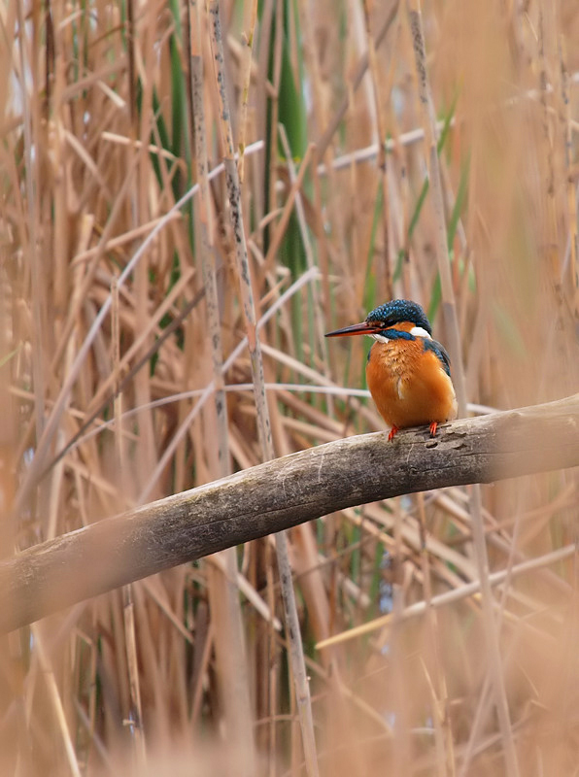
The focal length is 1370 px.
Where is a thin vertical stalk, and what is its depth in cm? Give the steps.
Location: (126, 591)
Opposite edges: (115, 277), (138, 770)
Span in the image = √((138 - 115)² + (770 - 277)²) = 494 px
Real span ≈ 41.0 cm
Depth = focal length · real span / span in the image = 1370 · 41.0 / 494 = 113.7 cm
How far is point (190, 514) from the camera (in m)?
0.887
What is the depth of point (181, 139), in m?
1.329
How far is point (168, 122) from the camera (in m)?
1.330
